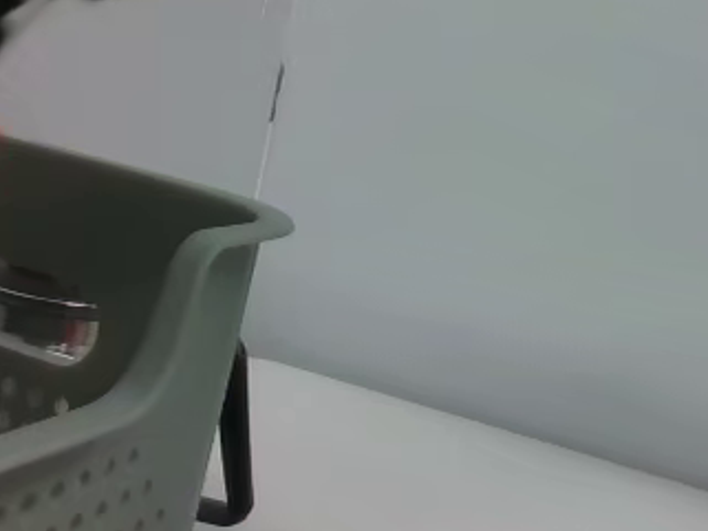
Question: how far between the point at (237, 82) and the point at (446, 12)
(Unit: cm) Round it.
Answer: 15 cm.

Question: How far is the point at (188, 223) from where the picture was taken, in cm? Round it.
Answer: 39 cm.

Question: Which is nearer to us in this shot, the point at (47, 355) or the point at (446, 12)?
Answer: The point at (47, 355).

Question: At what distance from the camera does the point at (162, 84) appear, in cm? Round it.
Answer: 94 cm.

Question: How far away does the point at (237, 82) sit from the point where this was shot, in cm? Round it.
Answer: 92 cm.

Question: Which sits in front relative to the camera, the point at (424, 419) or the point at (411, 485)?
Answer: The point at (411, 485).

